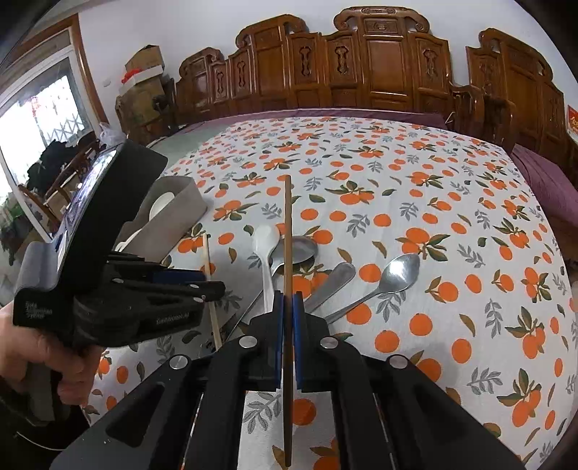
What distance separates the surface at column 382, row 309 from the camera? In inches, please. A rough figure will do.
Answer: 7 in
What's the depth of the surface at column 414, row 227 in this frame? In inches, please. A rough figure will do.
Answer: 9 in
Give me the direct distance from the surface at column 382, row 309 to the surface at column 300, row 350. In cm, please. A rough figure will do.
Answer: 12 cm
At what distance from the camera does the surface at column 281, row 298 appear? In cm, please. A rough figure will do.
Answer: 11 cm
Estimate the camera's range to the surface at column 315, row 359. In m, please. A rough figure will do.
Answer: 0.07 m
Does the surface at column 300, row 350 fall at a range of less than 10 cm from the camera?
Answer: yes
